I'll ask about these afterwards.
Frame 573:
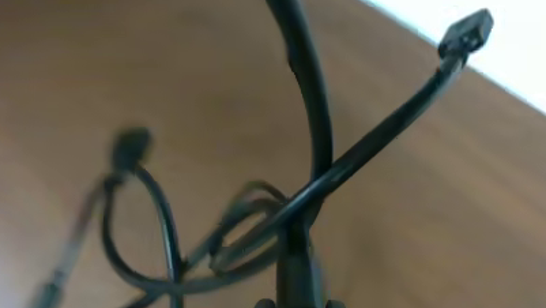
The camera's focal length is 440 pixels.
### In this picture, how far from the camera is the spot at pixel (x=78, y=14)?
56 cm

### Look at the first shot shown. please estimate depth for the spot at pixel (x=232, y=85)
49 cm

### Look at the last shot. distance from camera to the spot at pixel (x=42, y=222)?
40 cm

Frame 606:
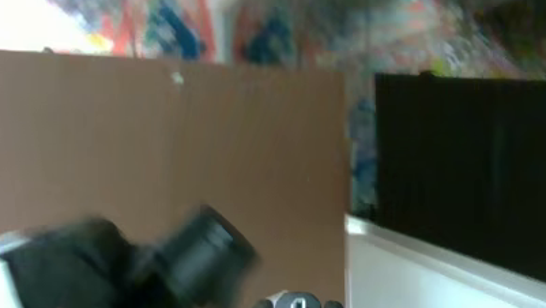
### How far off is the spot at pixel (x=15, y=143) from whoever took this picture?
86 cm

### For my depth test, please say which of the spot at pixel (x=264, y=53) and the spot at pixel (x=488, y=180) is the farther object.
the spot at pixel (x=264, y=53)

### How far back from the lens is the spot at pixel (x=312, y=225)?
108 cm

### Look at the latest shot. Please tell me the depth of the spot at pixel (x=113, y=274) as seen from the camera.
33 cm

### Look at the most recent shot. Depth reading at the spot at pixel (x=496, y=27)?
311 cm

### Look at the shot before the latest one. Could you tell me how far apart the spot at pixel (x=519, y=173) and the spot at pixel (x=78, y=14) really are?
54 cm

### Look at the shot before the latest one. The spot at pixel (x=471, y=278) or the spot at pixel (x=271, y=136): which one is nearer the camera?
the spot at pixel (x=471, y=278)

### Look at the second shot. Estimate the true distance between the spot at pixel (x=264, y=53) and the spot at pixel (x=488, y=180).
160 cm

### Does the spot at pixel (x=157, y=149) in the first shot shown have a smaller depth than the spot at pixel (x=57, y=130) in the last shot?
yes

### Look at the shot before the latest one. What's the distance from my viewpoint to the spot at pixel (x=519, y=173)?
42 cm

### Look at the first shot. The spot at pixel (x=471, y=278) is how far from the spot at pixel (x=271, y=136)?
23 cm

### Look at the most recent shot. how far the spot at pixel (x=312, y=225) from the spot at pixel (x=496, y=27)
276 cm

